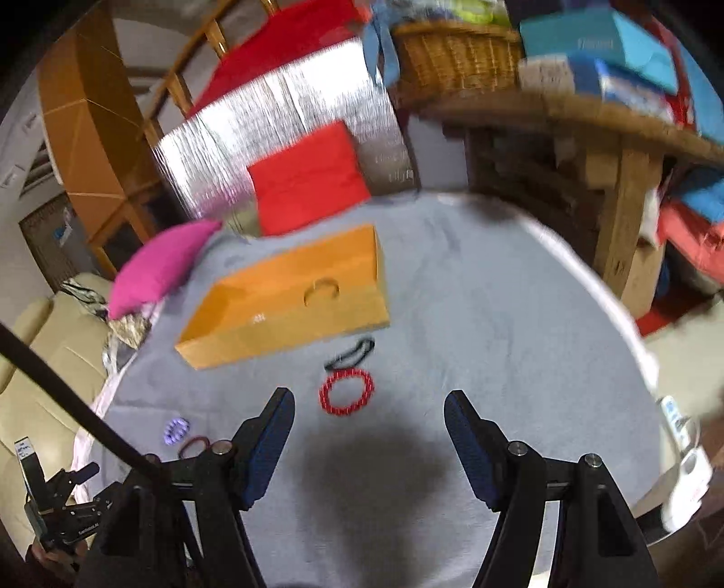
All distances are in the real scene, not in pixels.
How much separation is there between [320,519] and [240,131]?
117.9 centimetres

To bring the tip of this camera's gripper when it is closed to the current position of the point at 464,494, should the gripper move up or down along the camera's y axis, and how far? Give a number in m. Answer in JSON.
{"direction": "down", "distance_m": 0.109}

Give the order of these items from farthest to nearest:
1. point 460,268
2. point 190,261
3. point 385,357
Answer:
1. point 190,261
2. point 460,268
3. point 385,357

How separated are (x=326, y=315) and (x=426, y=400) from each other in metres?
0.158

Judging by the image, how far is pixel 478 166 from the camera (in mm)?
916

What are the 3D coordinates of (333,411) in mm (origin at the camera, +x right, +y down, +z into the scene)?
(-35, 100, 286)

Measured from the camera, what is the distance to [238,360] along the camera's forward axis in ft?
1.336

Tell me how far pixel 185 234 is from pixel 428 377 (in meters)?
0.831

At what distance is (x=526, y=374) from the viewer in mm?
246

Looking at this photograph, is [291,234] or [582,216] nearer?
[582,216]

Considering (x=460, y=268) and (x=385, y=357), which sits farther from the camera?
(x=460, y=268)

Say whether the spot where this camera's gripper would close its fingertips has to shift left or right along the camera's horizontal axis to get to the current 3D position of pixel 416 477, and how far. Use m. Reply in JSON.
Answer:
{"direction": "right", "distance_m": 0.042}

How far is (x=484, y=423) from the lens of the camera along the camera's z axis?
8.6 cm

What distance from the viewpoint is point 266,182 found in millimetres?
893

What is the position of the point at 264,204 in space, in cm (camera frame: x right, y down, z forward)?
(-36.7, -40.9, 89.1)

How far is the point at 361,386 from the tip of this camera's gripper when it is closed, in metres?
0.177

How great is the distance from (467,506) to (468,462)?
15.0cm

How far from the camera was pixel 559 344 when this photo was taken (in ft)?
0.834

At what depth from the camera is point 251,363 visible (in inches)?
15.42

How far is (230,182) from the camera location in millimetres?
953

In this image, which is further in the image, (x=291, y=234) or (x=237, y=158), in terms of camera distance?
(x=237, y=158)

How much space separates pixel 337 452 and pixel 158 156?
133.8 centimetres

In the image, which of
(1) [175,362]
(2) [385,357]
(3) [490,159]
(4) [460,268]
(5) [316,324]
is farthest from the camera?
(3) [490,159]

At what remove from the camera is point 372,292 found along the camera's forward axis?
0.322 m

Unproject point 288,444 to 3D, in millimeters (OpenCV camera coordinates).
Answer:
(-85, 136, 272)

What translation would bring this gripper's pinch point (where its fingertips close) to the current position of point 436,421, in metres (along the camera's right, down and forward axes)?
(0.065, 0.060, 0.115)

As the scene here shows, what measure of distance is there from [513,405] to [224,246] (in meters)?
0.841
